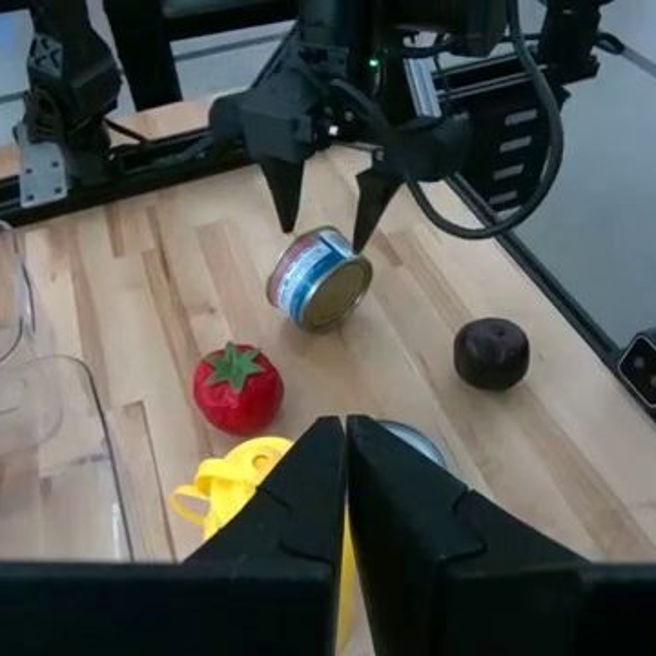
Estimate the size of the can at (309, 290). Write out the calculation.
Real span: about 7.5 cm
Opposite edges: (288, 316), (349, 244)
Span in pixels = sqrt((349 - 288)^2 + (316 - 244)^2) = 94 px
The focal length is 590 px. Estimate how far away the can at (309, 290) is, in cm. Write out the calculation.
Distance = focal length * real span / span in pixels = 590 * 7.5 / 94 = 47.1 cm
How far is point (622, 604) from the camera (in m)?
0.036
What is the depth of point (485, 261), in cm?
55.9
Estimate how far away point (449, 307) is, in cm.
52.6
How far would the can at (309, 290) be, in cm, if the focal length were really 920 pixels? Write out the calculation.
Distance = focal length * real span / span in pixels = 920 * 7.5 / 94 = 73.4 cm
